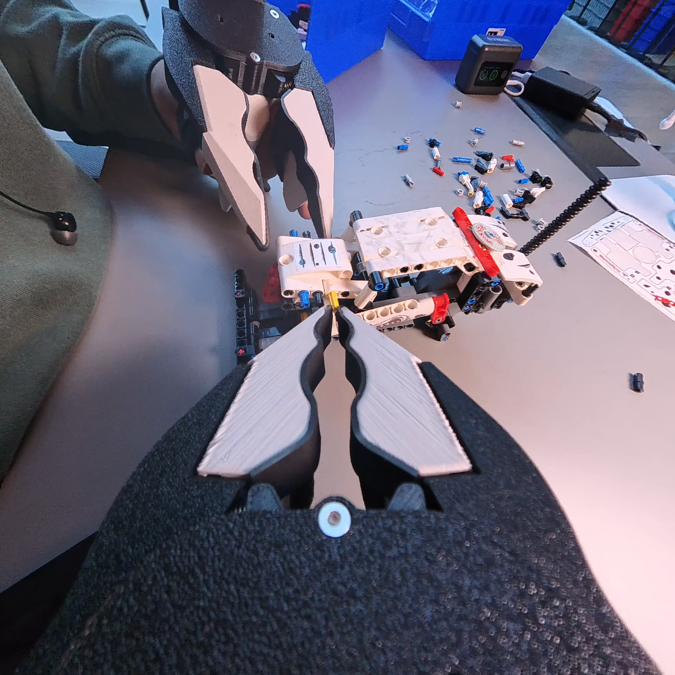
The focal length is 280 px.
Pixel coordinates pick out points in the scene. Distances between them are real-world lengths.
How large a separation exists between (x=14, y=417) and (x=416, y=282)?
242 millimetres

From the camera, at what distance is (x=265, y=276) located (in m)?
0.240

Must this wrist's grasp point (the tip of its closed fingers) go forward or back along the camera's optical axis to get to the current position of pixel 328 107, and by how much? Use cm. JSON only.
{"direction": "forward", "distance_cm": 3.9}

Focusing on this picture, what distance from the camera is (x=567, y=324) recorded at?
0.249 m

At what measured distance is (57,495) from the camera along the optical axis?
0.500ft

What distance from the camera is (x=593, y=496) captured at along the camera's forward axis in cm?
18.1

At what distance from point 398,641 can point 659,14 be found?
5620 mm

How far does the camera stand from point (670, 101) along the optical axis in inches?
100.41

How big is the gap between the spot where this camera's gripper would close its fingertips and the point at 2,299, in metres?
0.185

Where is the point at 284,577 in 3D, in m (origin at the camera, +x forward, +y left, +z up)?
(0.045, 0.008, -0.038)

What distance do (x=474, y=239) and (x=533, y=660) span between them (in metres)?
0.174

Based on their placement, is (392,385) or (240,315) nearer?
(392,385)

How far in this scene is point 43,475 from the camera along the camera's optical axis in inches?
6.15

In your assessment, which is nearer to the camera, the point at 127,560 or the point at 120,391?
the point at 127,560

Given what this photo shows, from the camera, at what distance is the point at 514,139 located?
0.407 meters

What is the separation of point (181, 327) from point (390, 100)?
45.3 cm

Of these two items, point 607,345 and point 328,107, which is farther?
point 607,345

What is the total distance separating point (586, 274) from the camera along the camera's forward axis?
28.4cm

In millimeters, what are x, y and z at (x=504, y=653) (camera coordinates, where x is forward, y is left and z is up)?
(38, -22, -42)

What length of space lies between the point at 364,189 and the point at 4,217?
0.935 ft

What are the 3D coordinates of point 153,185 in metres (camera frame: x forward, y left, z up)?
(0.279, 0.181, 0.149)

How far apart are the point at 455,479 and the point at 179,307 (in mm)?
219

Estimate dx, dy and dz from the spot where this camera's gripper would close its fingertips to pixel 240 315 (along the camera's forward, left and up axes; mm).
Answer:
(52, 70, 1)

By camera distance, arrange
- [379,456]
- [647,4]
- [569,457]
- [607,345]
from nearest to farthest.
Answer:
[379,456], [569,457], [607,345], [647,4]

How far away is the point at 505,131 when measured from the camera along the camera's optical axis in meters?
0.417

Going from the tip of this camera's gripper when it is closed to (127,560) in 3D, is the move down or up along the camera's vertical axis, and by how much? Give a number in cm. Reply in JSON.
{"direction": "down", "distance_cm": 5.4}

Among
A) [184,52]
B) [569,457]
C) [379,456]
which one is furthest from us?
[569,457]
